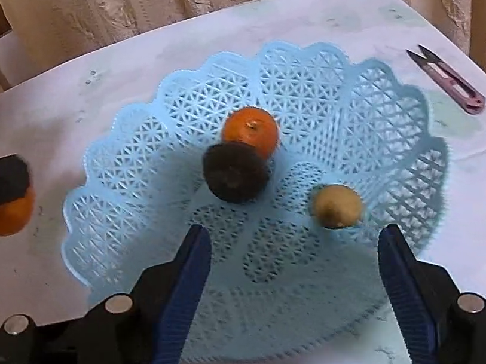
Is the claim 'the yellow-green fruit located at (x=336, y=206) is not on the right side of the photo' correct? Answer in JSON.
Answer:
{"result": "no"}
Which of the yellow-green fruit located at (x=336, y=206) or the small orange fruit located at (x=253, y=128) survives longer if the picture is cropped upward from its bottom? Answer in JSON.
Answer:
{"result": "the small orange fruit"}
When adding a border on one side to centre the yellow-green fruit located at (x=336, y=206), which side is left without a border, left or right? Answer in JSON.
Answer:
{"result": "left"}
